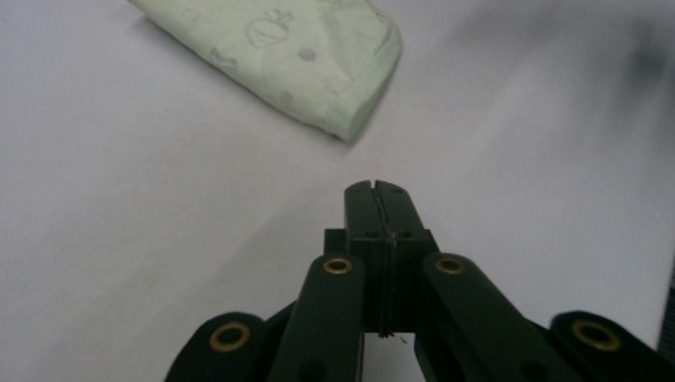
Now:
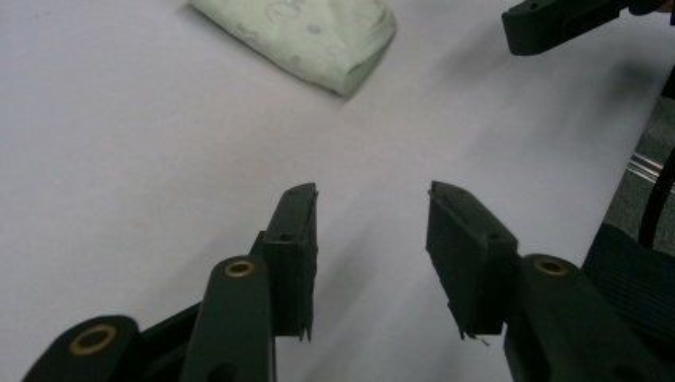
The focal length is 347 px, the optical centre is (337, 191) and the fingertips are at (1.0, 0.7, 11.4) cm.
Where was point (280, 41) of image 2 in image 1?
[266, 72]
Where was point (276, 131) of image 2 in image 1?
[267, 193]
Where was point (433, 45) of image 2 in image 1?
[447, 67]
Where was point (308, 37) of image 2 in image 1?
[300, 66]
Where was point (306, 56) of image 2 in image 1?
[300, 93]
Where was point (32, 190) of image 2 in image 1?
out of view
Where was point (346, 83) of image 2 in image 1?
[351, 128]
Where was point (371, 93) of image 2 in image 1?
[380, 135]
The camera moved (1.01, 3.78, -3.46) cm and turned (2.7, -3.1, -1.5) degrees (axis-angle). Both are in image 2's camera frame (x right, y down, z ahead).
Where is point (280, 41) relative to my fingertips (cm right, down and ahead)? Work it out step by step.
In image 1: (266, 72)
Lens distortion: small
Corrected for the turn = (266, 72) rotated by (-2.7, 3.1, 1.5) degrees = (289, 89)
Parallax in y = 89 − 41 = 48 px
Pixels from centre = 89 − 191 = -102 px
Depth = (focal length × move down − pixels from centre × move ahead) ÷ parallax = (347 × 3.78 − (-102) × (-3.46)) ÷ 48 = (1311.66 − 352.92) ÷ 48 = 958.74 ÷ 48 = 20.0 cm
Right of the camera = (x − centre x) × depth ÷ focal length = (280 − 337) × 20.0 ÷ 347 = -3.3 cm
Down from the camera = (y − centre y) × depth ÷ focal length = (41 − 191) × 20.0 ÷ 347 = -8.6 cm
Offset = (right, down, depth) − fingertips = (-3.3, -8.6, 20.0) − (1.0, 0.7, 11.4) = (-4.3, -9.3, 8.6) cm
Would closing now pinch that exact spot? no
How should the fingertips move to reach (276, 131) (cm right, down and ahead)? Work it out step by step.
In image 1: (267, 193)
Lens distortion: small
Corrected for the turn = (267, 193) rotated by (-2.7, 3.1, 1.5) degrees = (286, 208)
Parallax in y = 208 − 131 = 77 px
Pixels from centre = 208 − 191 = 17 px
Depth = (focal length × move down − pixels from centre × move ahead) ÷ parallax = (347 × 3.78 − 17 × (-3.46)) ÷ 77 = (1311.66 − (-58.82)) ÷ 77 = 1370.48 ÷ 77 = 17.8 cm
Right of the camera = (x − centre x) × depth ÷ focal length = (276 − 337) × 17.8 ÷ 347 = -3.1 cm
Down from the camera = (y − centre y) × depth ÷ focal length = (131 − 191) × 17.8 ÷ 347 = -3.1 cm
Offset = (right, down, depth) − fingertips = (-3.1, -3.1, 17.8) − (1.0, 0.7, 11.4) = (-4.1, -3.8, 6.4) cm
Would closing now pinch that exact spot? no
